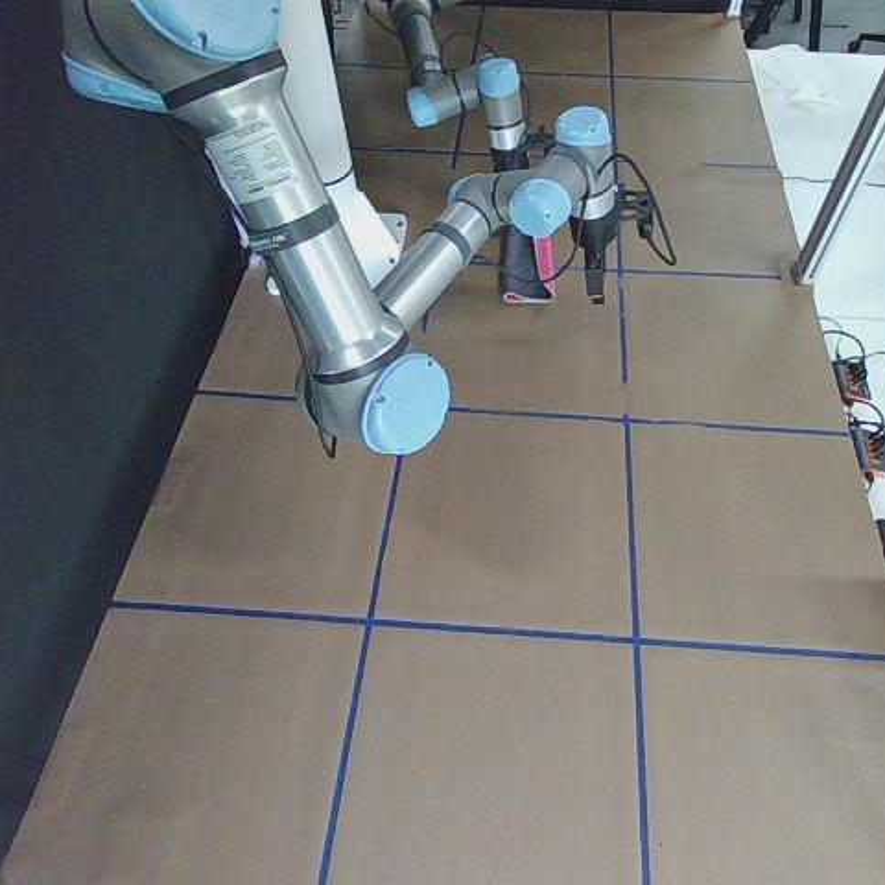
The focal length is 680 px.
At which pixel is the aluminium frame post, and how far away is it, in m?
(869, 163), 1.185 m
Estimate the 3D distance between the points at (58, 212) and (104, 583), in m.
0.610
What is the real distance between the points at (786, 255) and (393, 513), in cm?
102.6
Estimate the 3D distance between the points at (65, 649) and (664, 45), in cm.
215.1
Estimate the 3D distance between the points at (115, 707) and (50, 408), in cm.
43.6
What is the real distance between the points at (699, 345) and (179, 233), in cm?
104.3
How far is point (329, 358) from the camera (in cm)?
73.1
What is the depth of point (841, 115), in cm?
201.1
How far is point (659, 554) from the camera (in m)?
1.087
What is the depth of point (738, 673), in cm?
97.9
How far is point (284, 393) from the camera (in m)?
1.274
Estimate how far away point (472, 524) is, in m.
1.116
